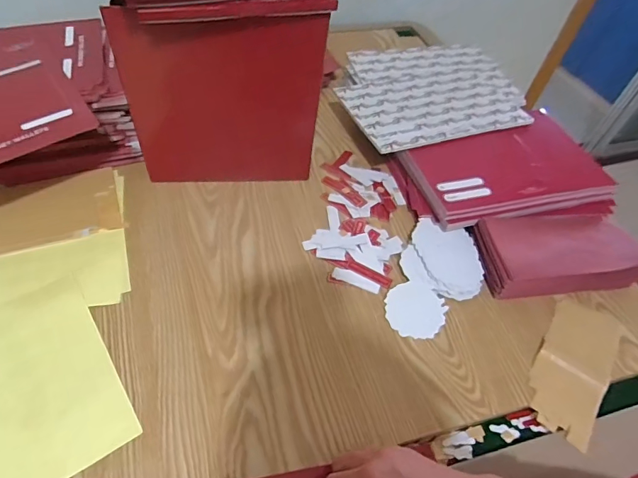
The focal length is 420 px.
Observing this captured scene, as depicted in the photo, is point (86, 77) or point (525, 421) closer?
point (525, 421)

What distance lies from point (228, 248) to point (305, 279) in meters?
0.104

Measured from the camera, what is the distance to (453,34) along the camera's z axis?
1188 millimetres

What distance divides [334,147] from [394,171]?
0.100 m

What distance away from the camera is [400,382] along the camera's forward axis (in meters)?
0.440

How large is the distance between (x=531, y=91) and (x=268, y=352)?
44.47 inches

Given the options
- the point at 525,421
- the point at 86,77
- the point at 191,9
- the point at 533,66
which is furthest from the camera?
the point at 533,66

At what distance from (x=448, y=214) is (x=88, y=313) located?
0.430 meters

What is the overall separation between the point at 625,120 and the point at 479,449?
5.485 ft

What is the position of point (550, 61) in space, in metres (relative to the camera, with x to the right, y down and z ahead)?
(0.594, -0.459, 1.141)

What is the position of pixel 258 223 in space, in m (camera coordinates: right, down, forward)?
(-0.081, -0.020, 0.548)

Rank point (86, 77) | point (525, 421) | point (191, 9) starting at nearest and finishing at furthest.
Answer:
point (191, 9) → point (525, 421) → point (86, 77)

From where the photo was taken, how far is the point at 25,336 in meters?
0.427

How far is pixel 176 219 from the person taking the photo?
539 mm

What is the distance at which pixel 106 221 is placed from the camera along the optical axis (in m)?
0.522

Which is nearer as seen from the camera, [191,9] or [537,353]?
[191,9]

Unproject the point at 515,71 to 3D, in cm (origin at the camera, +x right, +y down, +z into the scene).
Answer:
(51.8, -44.4, 116.9)

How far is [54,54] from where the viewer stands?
21.10 inches

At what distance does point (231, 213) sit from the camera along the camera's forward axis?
0.554 metres

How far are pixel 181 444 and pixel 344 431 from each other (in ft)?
0.503

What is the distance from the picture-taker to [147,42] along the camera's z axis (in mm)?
430

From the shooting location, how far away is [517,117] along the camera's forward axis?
0.631m
